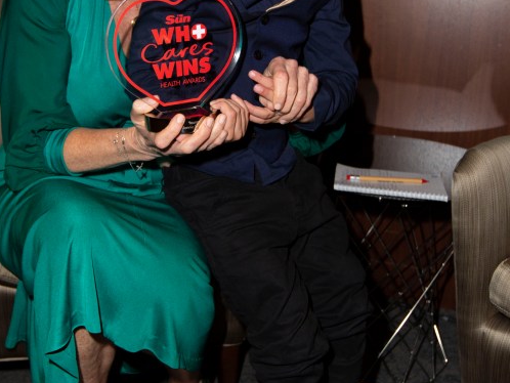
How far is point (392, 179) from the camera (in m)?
1.644
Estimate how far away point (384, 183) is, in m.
1.614
